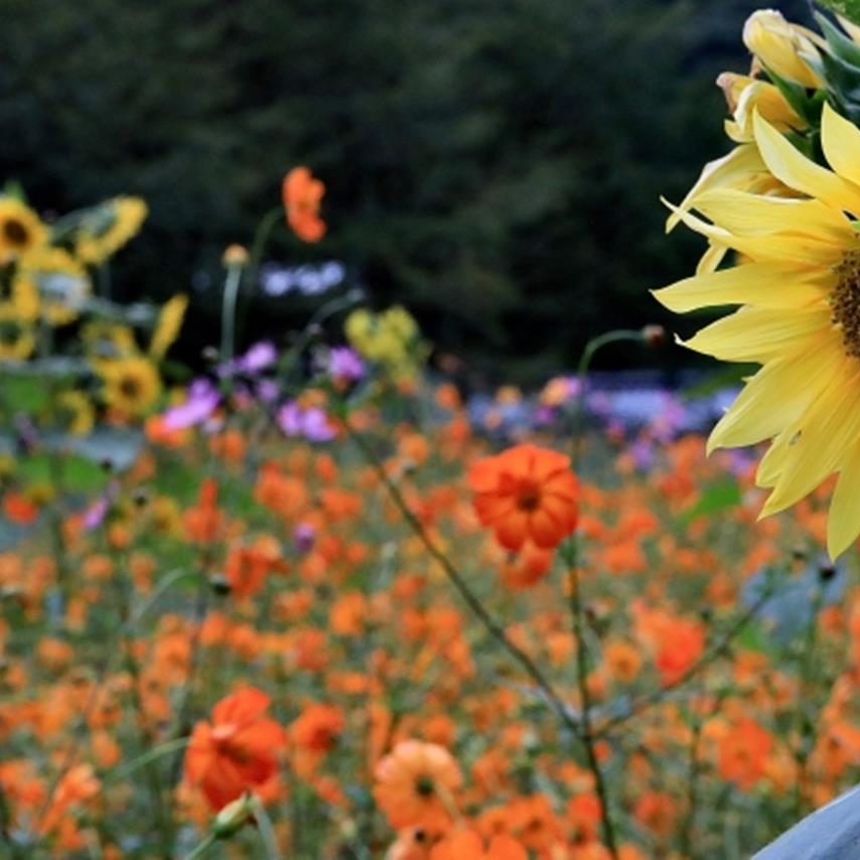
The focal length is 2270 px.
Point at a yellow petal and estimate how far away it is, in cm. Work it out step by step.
Location: (749, 288)
Edge pixels: (654, 294), (834, 281)
Span in pixels = √((834 - 654)² + (294 - 281)²) = 180 px
True span ≈ 6.2 cm
Depth = focal length × true span / span in pixels = 2270 × 6.2 / 180 = 78.2 cm
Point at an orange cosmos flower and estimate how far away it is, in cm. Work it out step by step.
Location: (235, 748)
Edge pixels: (206, 800), (263, 693)
Span in pixels = √((263 - 206)² + (800 - 693)²) = 121 px
True span ≈ 5.9 cm
Depth = focal length × true span / span in pixels = 2270 × 5.9 / 121 = 110.7 cm
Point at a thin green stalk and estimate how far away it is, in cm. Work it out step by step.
Location: (230, 313)
Edge pixels: (226, 368), (235, 263)
Span in pixels = √((235 - 226)² + (368 - 263)²) = 105 px
True span ≈ 8.0 cm
Depth = focal length × true span / span in pixels = 2270 × 8.0 / 105 = 173.0 cm
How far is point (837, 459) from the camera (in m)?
0.792
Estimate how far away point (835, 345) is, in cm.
79.9
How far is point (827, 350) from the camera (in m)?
0.799
